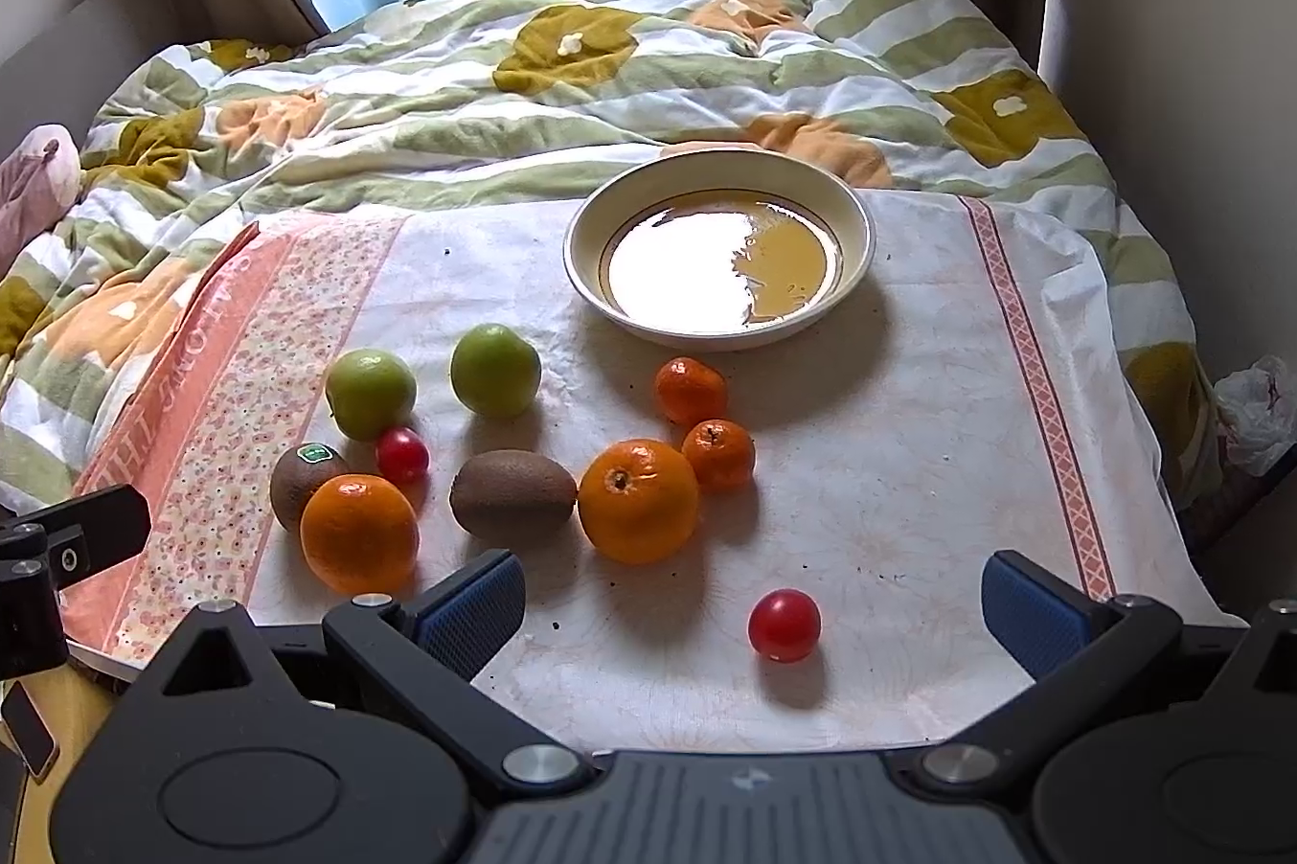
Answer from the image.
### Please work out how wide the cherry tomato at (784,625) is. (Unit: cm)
3.3 cm

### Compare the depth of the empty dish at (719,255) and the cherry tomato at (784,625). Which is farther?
the empty dish

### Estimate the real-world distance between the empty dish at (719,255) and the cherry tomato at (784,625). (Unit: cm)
26.9 cm

